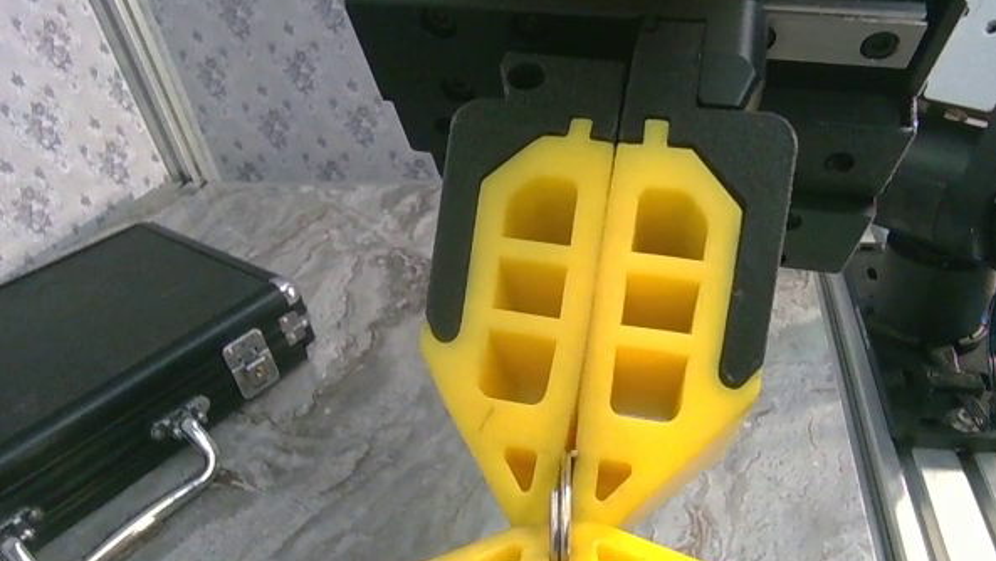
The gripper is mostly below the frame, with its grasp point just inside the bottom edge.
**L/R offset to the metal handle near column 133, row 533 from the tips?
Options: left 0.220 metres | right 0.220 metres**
left 0.220 metres

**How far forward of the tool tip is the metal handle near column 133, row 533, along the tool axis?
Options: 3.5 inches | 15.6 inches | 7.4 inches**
7.4 inches

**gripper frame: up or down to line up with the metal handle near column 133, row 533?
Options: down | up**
down

